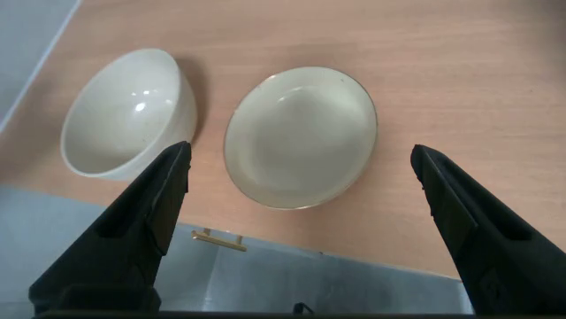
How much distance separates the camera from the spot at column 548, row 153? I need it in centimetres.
I'd estimate 23.5 centimetres.
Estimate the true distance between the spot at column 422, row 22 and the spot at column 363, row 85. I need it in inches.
Roughly 4.3 inches.
